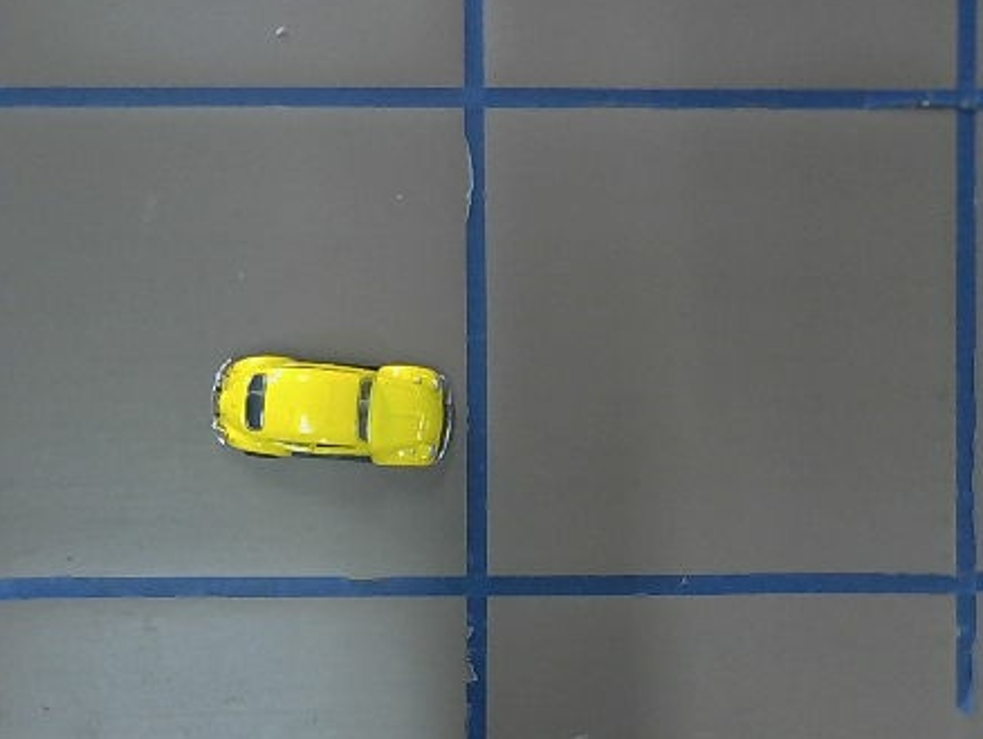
| the yellow beetle car - width | 4.3 cm |
| approx. length of the yellow beetle car | 11.3 cm |
| camera range to the yellow beetle car | 47.7 cm |
